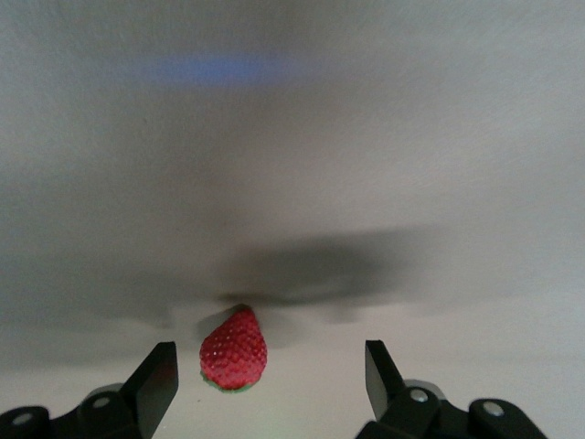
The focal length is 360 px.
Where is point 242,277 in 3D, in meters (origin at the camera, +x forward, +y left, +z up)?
(0.158, 0.023, -0.025)

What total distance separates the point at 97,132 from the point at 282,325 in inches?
4.69

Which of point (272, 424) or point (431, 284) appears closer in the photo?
point (431, 284)

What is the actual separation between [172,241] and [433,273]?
114 mm

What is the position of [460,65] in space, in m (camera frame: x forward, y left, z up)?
(0.105, -0.049, 0.046)

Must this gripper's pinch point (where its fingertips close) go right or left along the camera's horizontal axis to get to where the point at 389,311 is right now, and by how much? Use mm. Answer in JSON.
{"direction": "right", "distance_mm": 58}

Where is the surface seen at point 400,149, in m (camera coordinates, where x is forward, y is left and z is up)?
(0.121, -0.036, 0.025)

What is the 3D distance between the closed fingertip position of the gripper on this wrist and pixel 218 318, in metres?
0.031

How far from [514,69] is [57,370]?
0.846 feet

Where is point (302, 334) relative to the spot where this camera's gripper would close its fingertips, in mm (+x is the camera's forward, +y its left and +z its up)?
(20, -15, 1)

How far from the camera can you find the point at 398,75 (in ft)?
0.349

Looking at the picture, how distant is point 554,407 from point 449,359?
0.352 ft

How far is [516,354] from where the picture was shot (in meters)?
0.199

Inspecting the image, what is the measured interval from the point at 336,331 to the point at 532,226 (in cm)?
10.1

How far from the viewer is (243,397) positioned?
222 millimetres

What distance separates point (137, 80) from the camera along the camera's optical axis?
0.106 meters

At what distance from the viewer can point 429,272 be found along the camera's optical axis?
0.518 ft

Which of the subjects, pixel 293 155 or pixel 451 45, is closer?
pixel 451 45

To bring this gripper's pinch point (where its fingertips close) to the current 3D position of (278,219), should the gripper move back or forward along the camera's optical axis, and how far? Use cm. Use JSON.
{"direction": "back", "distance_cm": 2.5}

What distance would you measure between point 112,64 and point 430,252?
0.443ft

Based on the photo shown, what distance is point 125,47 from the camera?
0.100 m

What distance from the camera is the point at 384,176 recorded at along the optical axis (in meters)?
0.127

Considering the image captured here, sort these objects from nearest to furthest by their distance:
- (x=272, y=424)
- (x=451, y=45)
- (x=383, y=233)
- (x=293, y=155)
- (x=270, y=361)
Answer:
(x=451, y=45) → (x=293, y=155) → (x=383, y=233) → (x=270, y=361) → (x=272, y=424)

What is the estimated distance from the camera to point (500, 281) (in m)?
0.163

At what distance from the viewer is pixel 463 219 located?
141 mm

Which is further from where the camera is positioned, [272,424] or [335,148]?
[272,424]

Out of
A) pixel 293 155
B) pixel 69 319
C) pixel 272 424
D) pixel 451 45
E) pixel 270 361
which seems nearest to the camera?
pixel 451 45
